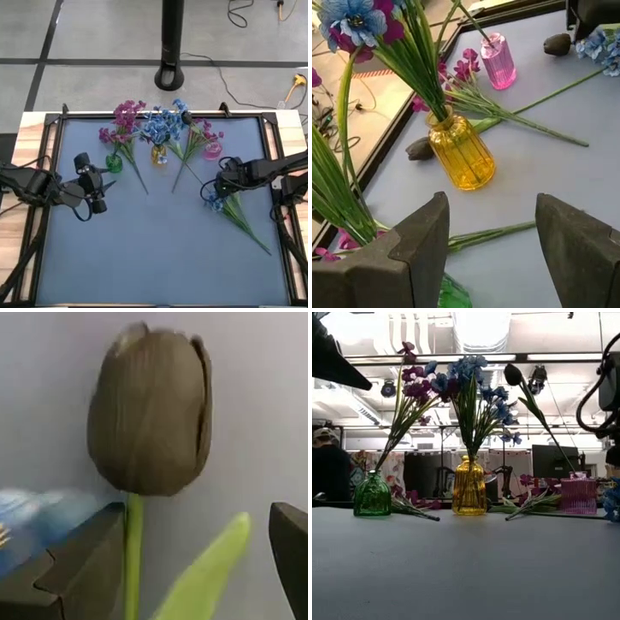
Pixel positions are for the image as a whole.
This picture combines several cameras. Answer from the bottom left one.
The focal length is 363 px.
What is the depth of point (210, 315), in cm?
12.9
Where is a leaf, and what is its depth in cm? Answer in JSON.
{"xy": [201, 580], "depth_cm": 12.1}
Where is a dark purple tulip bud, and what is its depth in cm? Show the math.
Pixel: (150, 407)
Opposite edges: (133, 492), (173, 330)
Size in the image = √((173 − 133)² + (492 − 330)²) = 167 px
Actual size ≈ 4.5 cm
Depth = focal length × actual size / size in the image = 363 × 4.5 / 167 = 9.8 cm
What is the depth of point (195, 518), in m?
0.13
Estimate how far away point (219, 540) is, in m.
0.12
